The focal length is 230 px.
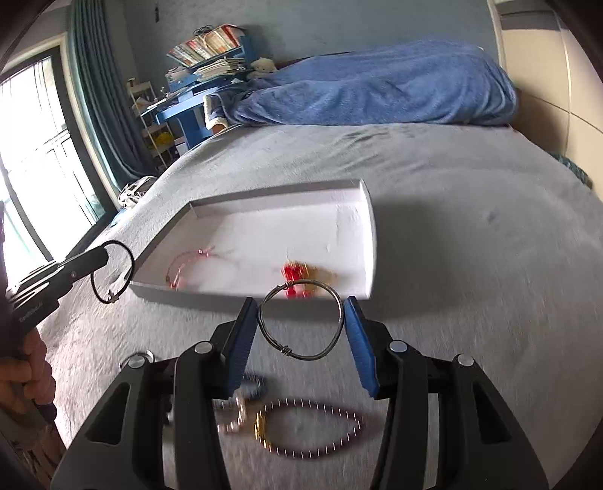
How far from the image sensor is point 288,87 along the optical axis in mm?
855

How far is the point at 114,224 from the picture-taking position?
4.773ft

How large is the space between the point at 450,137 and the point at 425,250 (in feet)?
1.669

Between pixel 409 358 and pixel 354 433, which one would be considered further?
pixel 354 433

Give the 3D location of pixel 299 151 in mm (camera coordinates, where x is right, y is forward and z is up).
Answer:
(1, 545, 238)

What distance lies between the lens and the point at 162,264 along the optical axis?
301mm

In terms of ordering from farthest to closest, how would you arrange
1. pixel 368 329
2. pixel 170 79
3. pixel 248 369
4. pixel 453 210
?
1. pixel 170 79
2. pixel 453 210
3. pixel 248 369
4. pixel 368 329

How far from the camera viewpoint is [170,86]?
54.64 inches

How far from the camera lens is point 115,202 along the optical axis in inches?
62.54

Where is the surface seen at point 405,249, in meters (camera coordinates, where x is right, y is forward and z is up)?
(0.116, 0.233, -0.002)

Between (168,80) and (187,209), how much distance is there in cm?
188.0

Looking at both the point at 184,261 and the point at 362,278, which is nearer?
the point at 362,278

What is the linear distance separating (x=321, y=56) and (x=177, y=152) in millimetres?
1557

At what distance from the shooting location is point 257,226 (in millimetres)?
320

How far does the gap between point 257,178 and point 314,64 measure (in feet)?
2.958

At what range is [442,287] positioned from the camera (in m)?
0.185

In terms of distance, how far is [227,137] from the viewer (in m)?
0.824

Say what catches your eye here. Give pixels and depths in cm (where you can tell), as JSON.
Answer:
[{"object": "thin black cord bracelet", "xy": [112, 271]}, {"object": "grey shallow box", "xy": [371, 241], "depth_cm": 20.2}, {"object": "wire bangle", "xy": [301, 320]}, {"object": "red charm", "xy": [294, 273], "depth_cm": 21.8}, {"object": "dark bead string", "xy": [312, 430]}, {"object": "pink cord bracelet", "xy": [181, 264]}]
